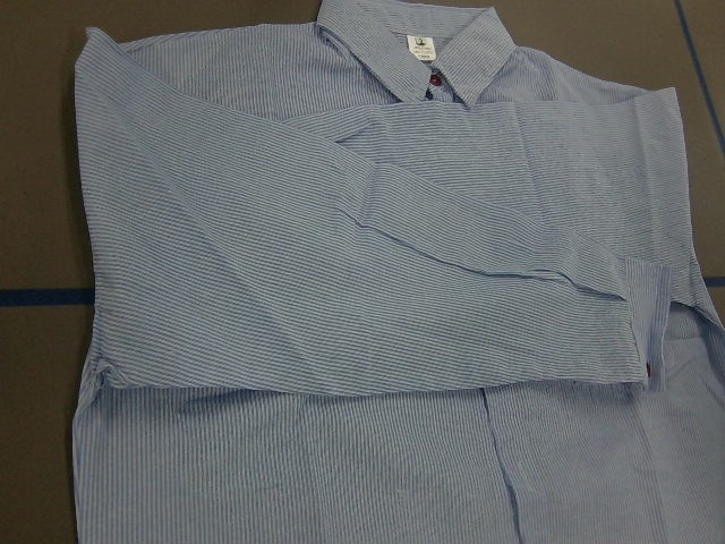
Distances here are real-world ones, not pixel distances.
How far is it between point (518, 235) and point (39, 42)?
375 millimetres

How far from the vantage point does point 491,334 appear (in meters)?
0.40

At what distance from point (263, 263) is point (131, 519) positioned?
0.17m

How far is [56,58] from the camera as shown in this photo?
349mm

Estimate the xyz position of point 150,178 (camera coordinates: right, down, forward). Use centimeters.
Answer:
(-13.8, -6.3, 34.3)

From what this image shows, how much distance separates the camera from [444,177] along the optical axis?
0.43 meters

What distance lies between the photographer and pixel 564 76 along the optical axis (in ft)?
1.70

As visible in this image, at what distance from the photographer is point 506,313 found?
1.342ft

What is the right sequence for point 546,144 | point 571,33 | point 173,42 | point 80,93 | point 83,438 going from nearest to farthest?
point 83,438
point 80,93
point 173,42
point 546,144
point 571,33

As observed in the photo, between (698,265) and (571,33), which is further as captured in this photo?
(571,33)

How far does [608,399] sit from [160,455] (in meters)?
0.34

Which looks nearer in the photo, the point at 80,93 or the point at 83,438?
the point at 83,438

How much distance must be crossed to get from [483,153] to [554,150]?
0.08 meters

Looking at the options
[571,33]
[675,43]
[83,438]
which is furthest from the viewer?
[675,43]

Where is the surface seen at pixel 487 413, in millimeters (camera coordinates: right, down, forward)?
(90, 100, 382)

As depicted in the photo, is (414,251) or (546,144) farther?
(546,144)

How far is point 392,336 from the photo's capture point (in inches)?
14.57

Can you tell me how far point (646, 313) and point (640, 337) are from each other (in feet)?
0.09

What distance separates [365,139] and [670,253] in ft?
0.99

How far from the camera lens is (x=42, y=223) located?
0.32 meters

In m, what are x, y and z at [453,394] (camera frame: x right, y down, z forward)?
(0.065, 0.086, 0.380)

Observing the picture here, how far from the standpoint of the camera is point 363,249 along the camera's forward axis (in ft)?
1.26

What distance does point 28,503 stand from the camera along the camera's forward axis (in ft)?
0.90
